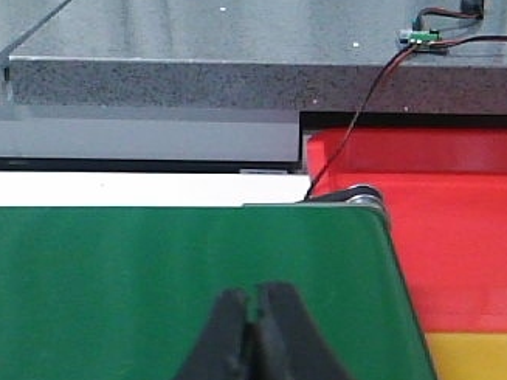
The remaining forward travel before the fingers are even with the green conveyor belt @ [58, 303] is 18.5 centimetres.
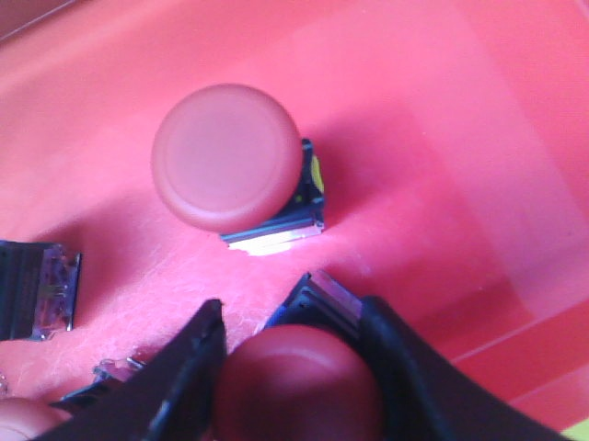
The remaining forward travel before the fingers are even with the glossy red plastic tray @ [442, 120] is 9.1 centimetres.
